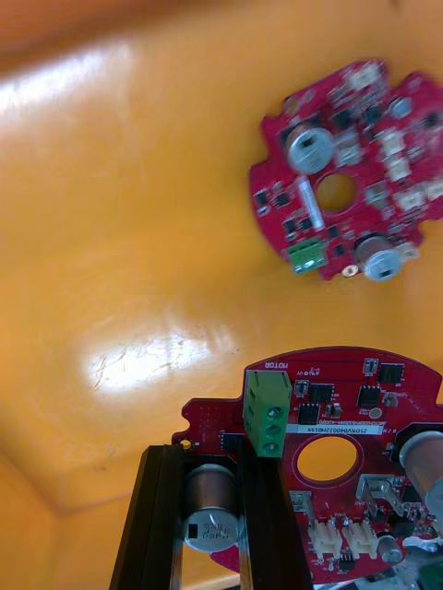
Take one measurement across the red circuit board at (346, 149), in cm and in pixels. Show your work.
True size ≈ 8.7 cm
Endpoints: (346, 67), (346, 266)
Size in pixels = 266 − 67 = 199 px
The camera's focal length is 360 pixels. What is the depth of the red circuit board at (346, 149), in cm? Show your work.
Depth = focal length × true size / size in pixels = 360 × 8.7 / 199 = 15.7 cm
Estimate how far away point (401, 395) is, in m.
0.103
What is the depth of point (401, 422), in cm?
10.6
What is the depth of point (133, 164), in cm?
15.4
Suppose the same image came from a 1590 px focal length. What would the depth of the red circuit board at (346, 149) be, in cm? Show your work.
Depth = focal length × true size / size in pixels = 1590 × 8.7 / 199 = 69.5 cm
